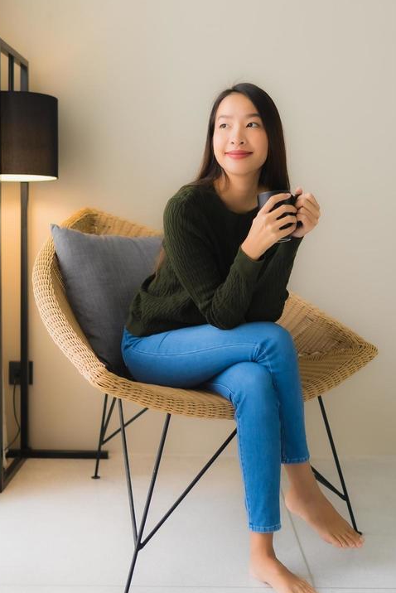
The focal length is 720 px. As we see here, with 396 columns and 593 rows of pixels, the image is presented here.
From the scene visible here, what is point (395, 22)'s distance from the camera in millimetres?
2429

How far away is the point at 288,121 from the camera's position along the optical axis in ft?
8.14

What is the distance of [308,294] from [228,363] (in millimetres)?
906

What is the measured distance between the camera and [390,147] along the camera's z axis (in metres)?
2.49

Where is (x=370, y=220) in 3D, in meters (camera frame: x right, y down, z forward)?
(0.61, -0.27, 2.53)

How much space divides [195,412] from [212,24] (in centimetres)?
142

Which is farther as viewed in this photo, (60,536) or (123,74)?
(123,74)

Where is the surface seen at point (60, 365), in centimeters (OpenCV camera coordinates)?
(-50, 25, 260)

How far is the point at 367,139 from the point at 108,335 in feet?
3.76

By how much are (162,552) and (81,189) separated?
1256 millimetres

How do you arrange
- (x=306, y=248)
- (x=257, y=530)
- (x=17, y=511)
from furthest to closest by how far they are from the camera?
(x=306, y=248) > (x=17, y=511) > (x=257, y=530)

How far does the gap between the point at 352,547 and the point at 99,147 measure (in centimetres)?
151

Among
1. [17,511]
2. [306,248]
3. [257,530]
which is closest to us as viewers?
[257,530]

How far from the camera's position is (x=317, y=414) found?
2.63m

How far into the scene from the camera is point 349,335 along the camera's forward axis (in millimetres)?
2164

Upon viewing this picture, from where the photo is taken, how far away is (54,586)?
5.62 feet

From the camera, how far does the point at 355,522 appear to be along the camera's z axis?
208 centimetres

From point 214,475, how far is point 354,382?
0.61 m

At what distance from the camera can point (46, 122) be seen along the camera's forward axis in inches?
88.0

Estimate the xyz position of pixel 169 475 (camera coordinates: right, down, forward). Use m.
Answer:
(-0.10, 0.60, 2.43)

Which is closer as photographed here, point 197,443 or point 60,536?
point 60,536

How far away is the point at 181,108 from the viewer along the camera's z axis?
2480mm
